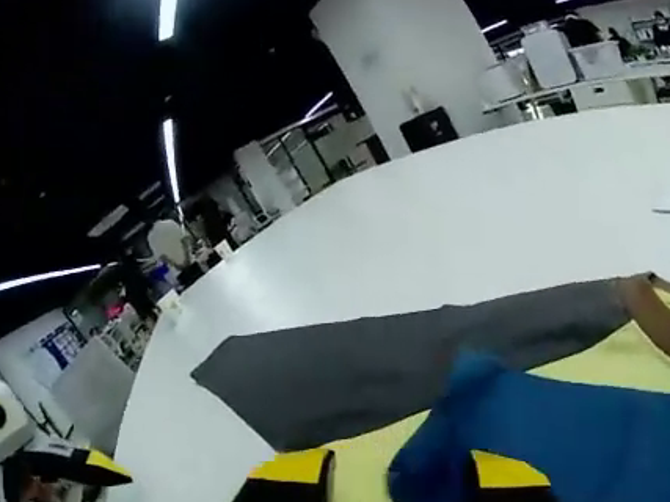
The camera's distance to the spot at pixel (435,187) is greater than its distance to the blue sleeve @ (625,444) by 50.7 cm.
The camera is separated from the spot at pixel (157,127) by 381.0 cm.
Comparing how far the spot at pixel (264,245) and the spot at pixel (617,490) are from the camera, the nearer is the spot at pixel (617,490).
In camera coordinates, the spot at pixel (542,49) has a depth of 145.2 cm.
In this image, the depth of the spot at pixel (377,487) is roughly 12.3 cm.
